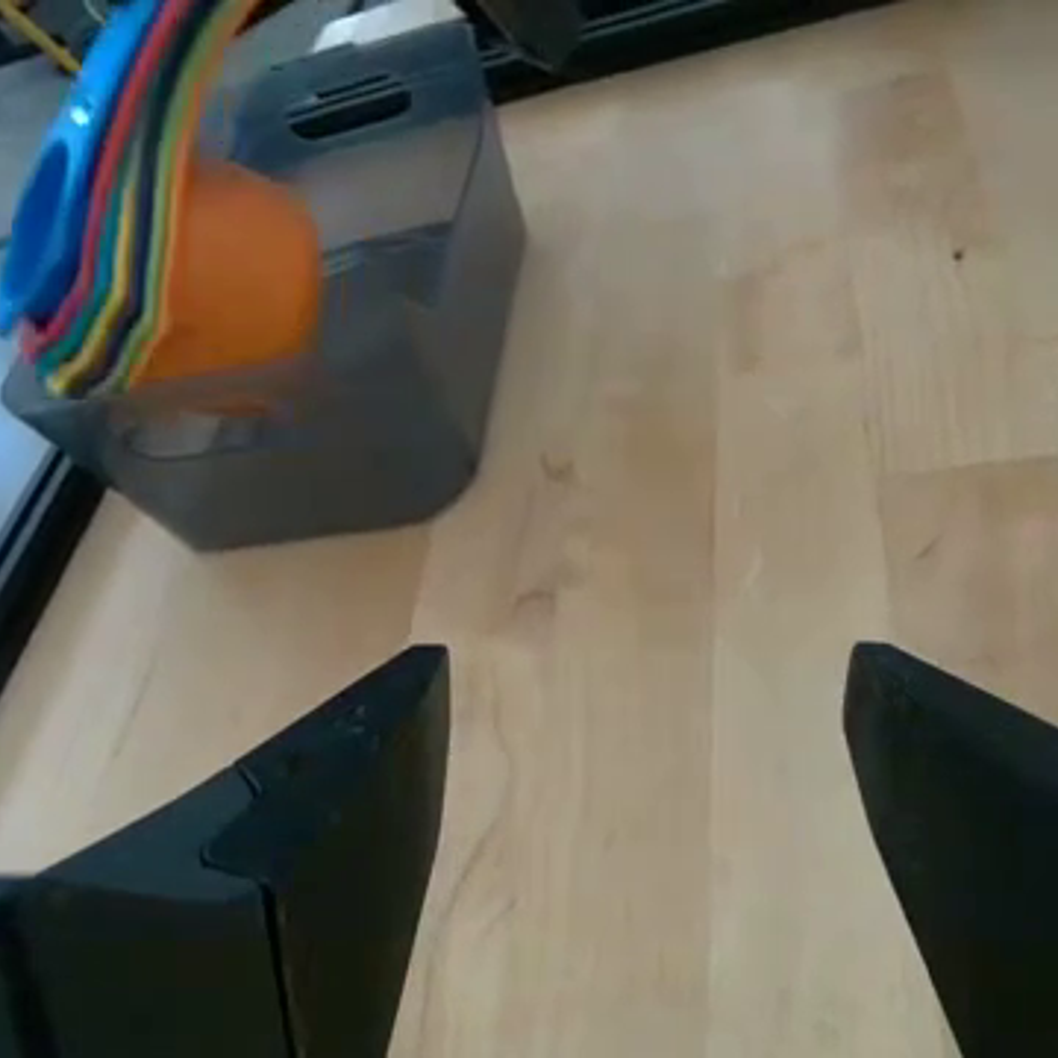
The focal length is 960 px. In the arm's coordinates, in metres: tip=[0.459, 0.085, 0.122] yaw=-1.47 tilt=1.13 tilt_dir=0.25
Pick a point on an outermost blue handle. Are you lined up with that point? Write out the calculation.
Outermost blue handle: pixel (27, 263)
Spot straight below the gripper: (796, 1026)
Offset right in the picture ≈ -0.161 m
Offset up in the picture ≈ 0.172 m
Picture right, in the arm's axes = (cos(yaw), sin(yaw)) = (cos(-1.47), sin(-1.47)) = (0.101, -0.995)
Picture up, in the arm's axes = (-sin(yaw), cos(yaw)) = (0.995, 0.101)
Move = offset right · picture right + offset up · picture up = -0.161 · (0.101, -0.995) + 0.172 · (0.995, 0.101) = (0.155, 0.178) m
Goal = tip + move = (0.459, 0.085) + (0.155, 0.178) = (0.614, 0.263) m
Distance to move = √(0.155² + 0.178²) = 0.236 m
Lined up (within 0.02 m)? 0.236 ≥ 0.02, so no
